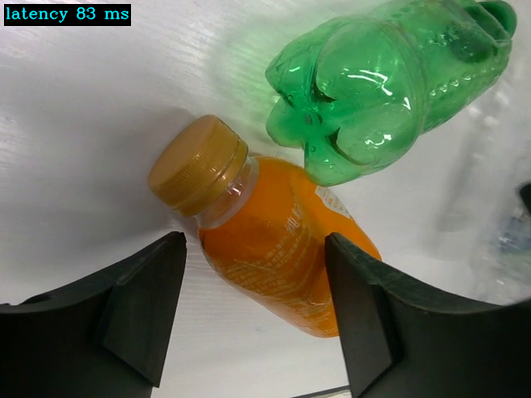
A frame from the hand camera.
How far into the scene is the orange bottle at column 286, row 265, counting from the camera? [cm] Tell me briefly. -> The camera is 12 cm from the orange bottle at column 286, row 265.
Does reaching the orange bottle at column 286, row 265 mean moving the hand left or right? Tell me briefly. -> The answer is right.
